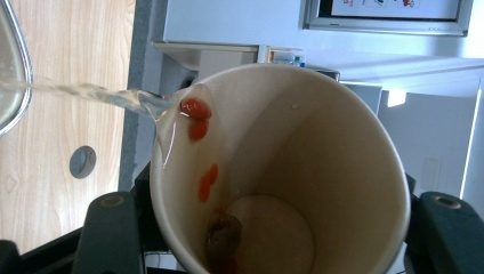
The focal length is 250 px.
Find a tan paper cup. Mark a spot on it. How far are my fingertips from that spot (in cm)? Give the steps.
Where the fingertips would meet: at (260, 156), depth ≈ 11.2 cm
Tan paper cup: at (309, 185), depth ≈ 13.1 cm
Forward = object depth − fingertip depth = 13.1 − 11.2 = 1.9 cm
Right of the fingertips ≈ 2.7 cm
Down from the fingertips ≈ 1.7 cm
Total distance = √(forward² + right² + down²) = √(1.9² + 2.7² + 1.7²) = 3.7 cm
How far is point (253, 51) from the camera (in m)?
1.445
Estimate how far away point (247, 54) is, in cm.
145.4
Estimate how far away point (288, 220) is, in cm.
14.9
